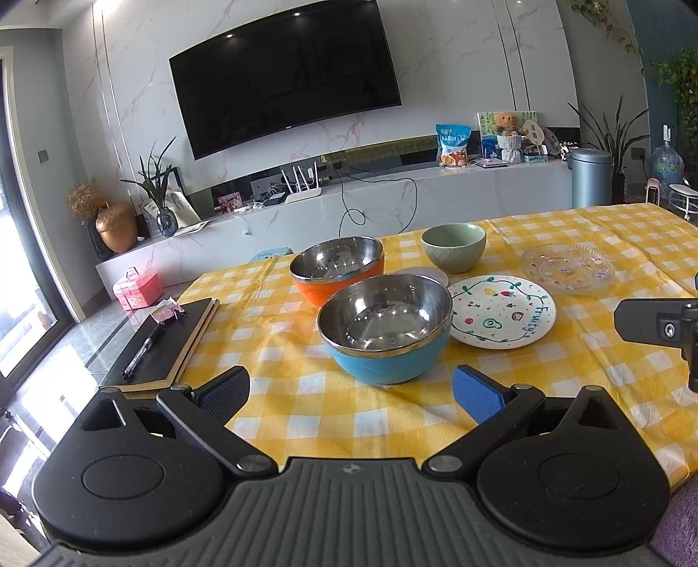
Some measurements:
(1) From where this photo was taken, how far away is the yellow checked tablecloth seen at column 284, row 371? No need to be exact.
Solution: 35cm
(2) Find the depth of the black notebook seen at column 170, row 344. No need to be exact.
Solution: 41cm
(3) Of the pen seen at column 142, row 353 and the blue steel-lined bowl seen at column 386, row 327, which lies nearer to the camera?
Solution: the blue steel-lined bowl
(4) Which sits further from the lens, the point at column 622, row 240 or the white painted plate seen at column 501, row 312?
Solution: the point at column 622, row 240
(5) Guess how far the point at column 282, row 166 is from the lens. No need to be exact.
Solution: 174cm
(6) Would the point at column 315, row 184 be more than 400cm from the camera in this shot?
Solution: no
